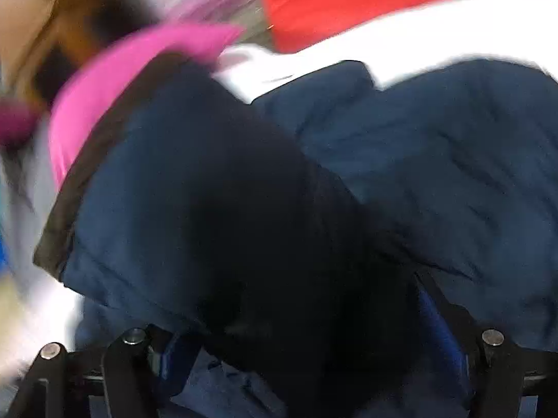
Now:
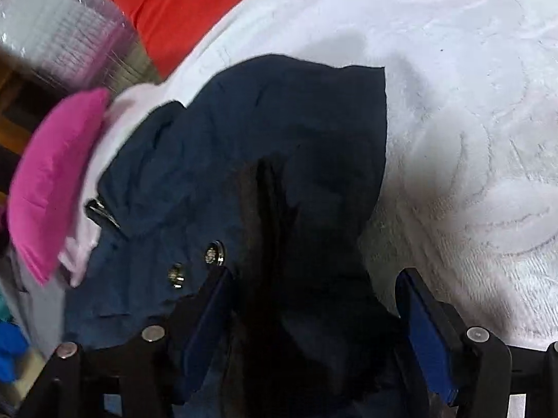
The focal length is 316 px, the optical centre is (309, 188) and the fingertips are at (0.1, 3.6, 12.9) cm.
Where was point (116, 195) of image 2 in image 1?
[283, 125]
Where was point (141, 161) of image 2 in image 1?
[333, 101]
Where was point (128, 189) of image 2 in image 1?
[306, 124]
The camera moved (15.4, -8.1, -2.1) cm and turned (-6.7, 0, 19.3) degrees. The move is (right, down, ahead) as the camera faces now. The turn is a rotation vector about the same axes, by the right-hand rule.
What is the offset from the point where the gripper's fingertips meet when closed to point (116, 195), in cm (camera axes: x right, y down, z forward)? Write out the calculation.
In image 1: (283, 125)
Lens distortion: too large to triangulate
Estimated depth: about 28.3 cm
Right of the camera: about -20.1 cm
Down from the camera: about 0.8 cm
Offset = (right, down, depth) - fingertips = (-20.1, 0.8, 28.3) - (0.1, 3.6, 12.9) = (-20.2, -2.8, 15.4) cm
Between the fingers? no
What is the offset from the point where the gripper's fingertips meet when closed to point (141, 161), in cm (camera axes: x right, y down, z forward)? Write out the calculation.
In image 1: (333, 101)
Lens distortion: too large to triangulate
Estimated depth: about 27.7 cm
Right of the camera: about -16.5 cm
Down from the camera: about -2.6 cm
Offset = (right, down, depth) - fingertips = (-16.5, -2.6, 27.7) - (0.1, 3.6, 12.9) = (-16.6, -6.2, 14.8) cm
Between the fingers? no
